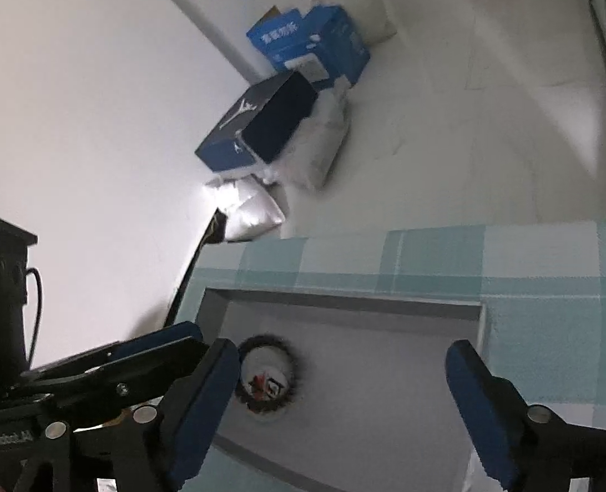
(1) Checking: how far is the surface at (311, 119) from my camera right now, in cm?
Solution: 99.1cm.
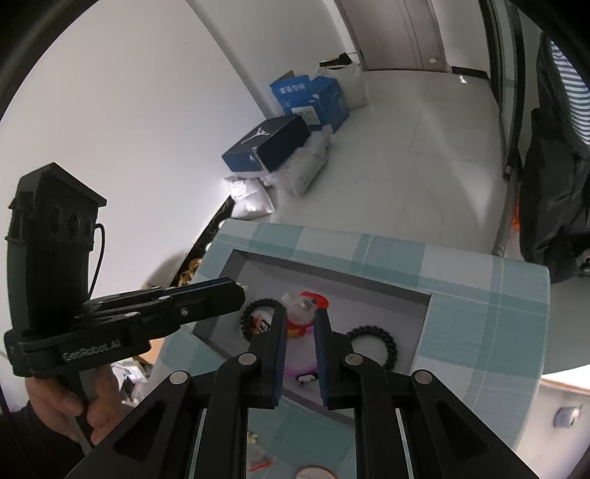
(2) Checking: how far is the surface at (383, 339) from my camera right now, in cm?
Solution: 17.6cm.
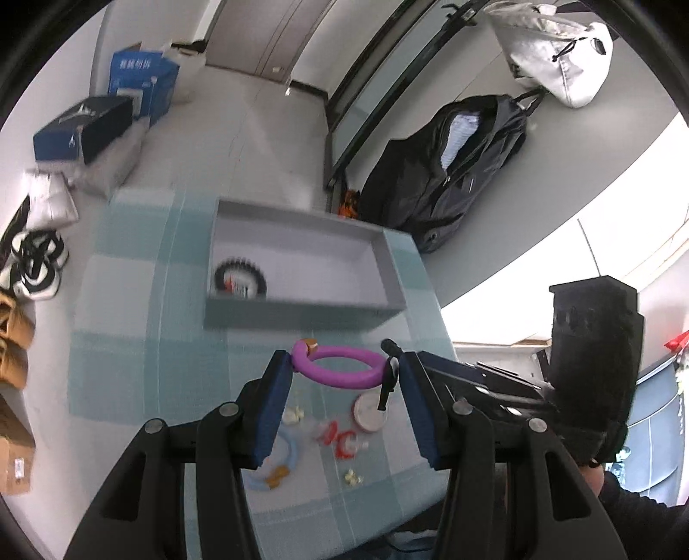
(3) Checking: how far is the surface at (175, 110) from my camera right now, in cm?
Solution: 92.2cm.
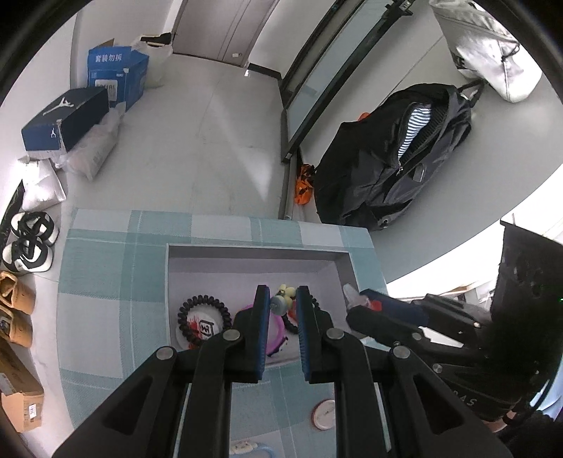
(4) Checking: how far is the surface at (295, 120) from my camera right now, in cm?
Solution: 108.1cm.
